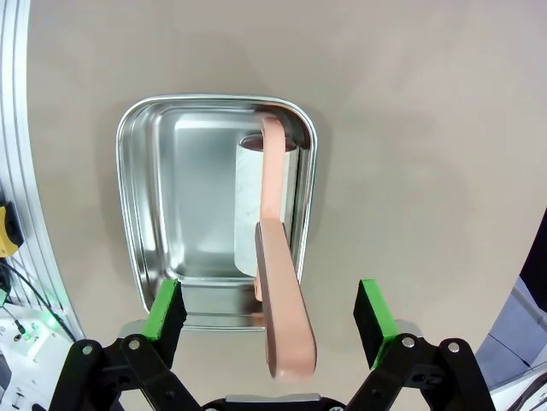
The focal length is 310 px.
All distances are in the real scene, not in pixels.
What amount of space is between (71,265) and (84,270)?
1.6cm

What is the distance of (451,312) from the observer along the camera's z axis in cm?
34.7

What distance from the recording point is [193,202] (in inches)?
10.02

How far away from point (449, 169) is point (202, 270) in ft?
0.838

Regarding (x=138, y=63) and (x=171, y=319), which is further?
(x=138, y=63)

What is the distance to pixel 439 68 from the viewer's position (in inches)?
8.73

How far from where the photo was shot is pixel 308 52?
0.697 ft

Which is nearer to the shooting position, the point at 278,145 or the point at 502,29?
the point at 278,145

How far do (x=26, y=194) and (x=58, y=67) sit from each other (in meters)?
0.301

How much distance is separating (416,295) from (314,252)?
0.479 feet

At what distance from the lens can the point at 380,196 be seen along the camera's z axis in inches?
10.52

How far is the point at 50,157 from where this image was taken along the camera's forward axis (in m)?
0.224

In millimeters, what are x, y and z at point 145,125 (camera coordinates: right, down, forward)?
(-96, -64, 211)

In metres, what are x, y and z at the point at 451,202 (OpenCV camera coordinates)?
(0.179, -0.008, 0.277)

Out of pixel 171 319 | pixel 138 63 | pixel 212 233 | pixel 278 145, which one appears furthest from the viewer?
pixel 212 233

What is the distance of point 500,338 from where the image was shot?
4.657ft

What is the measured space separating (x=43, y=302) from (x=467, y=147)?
27.24 inches

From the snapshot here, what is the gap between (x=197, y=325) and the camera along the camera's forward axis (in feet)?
0.792

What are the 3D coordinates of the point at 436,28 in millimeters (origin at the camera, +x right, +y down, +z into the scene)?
(139, -156, 207)

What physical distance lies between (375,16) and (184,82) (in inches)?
6.28

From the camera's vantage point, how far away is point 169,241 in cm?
26.7

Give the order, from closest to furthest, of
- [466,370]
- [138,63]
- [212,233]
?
[466,370], [138,63], [212,233]

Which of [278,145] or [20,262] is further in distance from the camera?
[20,262]
